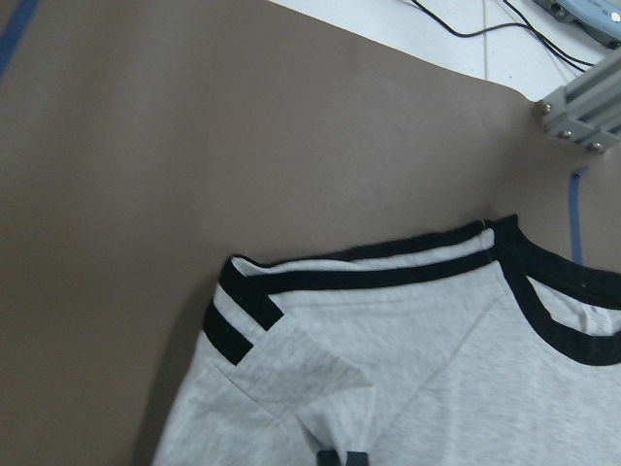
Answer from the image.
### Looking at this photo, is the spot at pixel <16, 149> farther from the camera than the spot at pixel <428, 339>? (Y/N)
N.

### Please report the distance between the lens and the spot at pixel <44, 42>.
Approx. 9.8 in.

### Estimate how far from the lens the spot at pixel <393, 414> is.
Approx. 9.8 in.

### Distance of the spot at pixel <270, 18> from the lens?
Approx. 12.3 in.

